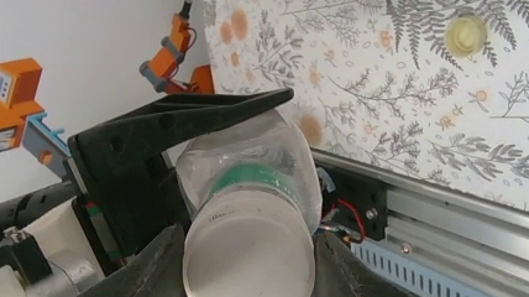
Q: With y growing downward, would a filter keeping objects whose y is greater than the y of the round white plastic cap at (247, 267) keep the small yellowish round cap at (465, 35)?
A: no
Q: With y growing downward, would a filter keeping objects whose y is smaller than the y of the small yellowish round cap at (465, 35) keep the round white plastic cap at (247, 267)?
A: no
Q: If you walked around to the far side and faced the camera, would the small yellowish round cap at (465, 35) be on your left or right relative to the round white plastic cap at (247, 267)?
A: left
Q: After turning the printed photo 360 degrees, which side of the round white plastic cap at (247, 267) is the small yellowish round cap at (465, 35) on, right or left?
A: right
